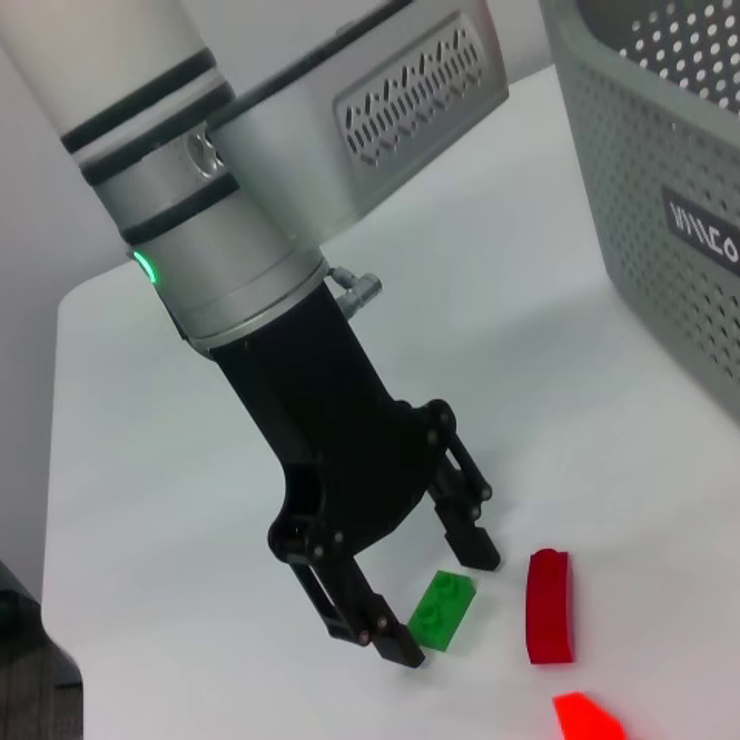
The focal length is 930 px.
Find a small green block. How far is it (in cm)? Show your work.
Pixel: (441, 606)
Edges: (422, 646), (460, 574)
Apparent size = √((460 − 422)² + (646 − 574)²) = 81 px
Physical size ≈ 3.4 cm
Distance from the camera = focal length × physical size / apparent size = 930 × 3.4 / 81 = 39.0 cm
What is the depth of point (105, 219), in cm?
79.3
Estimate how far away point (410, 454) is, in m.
0.340
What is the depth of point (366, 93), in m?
0.269
